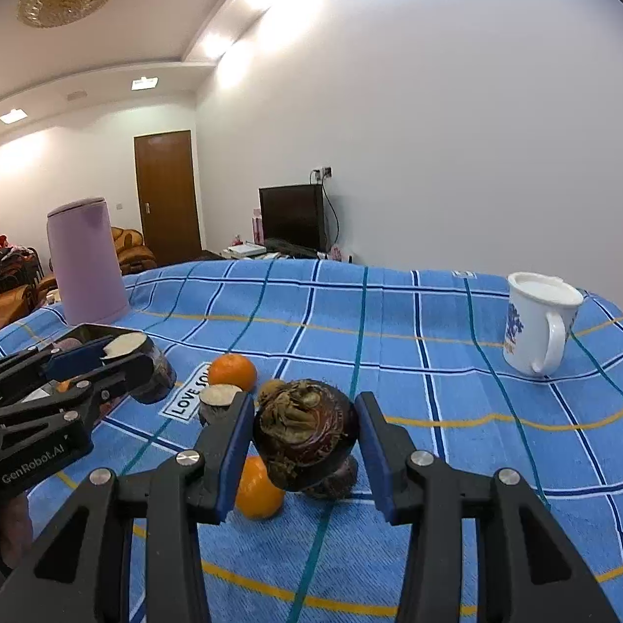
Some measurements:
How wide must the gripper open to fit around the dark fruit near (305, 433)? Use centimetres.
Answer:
The dark fruit near (305, 433) has a width of 4.0 cm.
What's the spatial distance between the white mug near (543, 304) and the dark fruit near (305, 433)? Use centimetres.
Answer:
The estimated distance from the dark fruit near (305, 433) to the white mug near (543, 304) is 28.3 cm.
